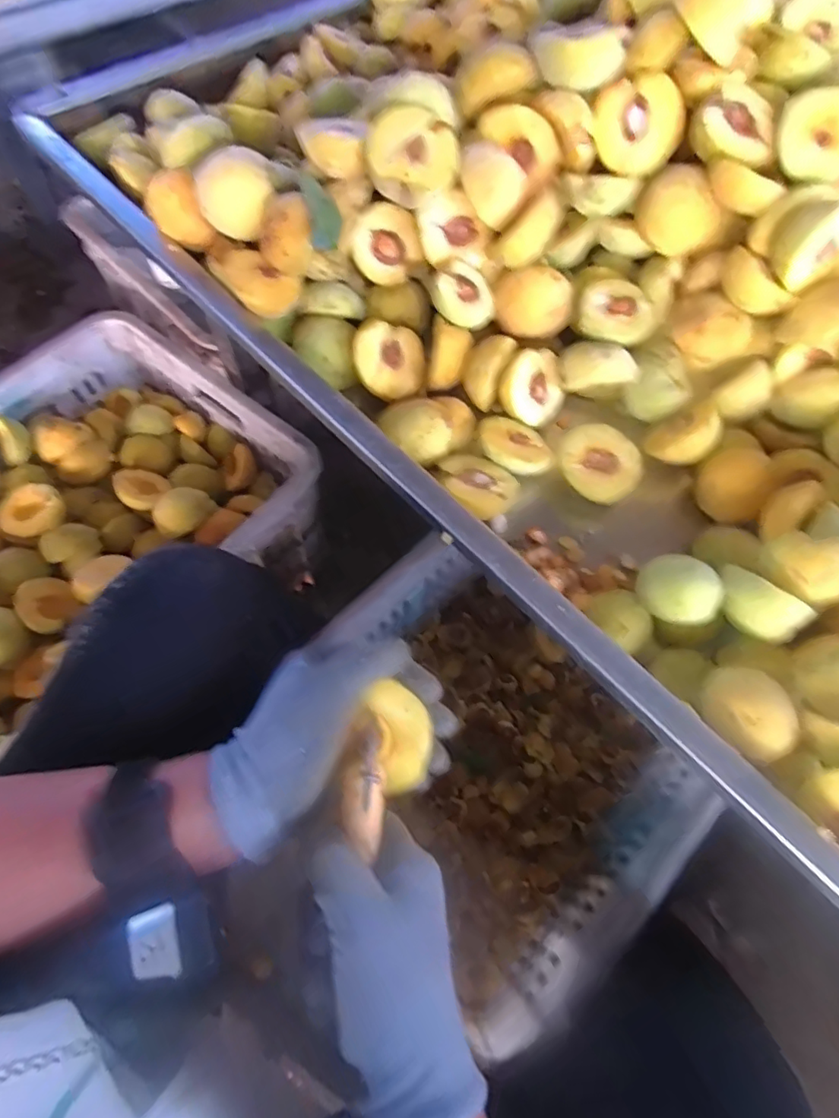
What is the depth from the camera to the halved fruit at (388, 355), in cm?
47.9
